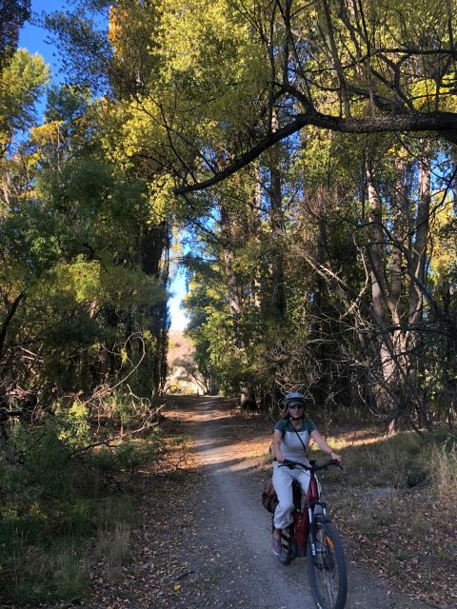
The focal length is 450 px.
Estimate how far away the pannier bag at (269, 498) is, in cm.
499.6
